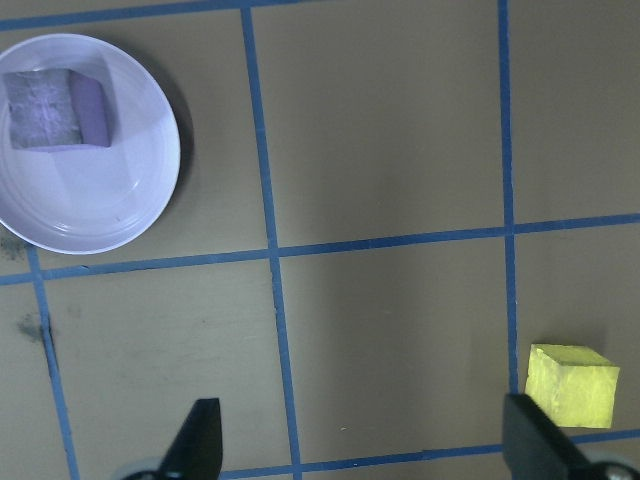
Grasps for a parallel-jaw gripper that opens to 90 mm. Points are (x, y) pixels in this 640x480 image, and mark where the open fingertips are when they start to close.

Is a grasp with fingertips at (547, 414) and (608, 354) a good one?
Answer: Yes

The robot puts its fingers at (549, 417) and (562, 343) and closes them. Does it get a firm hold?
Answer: Yes

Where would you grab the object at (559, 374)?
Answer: [[541, 410], [599, 345]]

